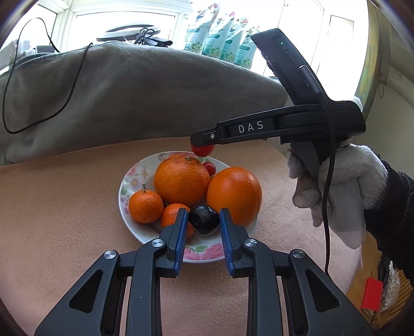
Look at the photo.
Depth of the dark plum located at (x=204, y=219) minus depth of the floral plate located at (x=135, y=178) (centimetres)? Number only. -7.7
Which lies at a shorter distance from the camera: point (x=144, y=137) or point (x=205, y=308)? point (x=205, y=308)
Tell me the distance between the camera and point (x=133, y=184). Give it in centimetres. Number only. 18.8
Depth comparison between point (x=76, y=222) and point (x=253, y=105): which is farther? point (x=253, y=105)
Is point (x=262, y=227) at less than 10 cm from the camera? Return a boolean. False
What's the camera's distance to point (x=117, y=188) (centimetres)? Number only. 20.2
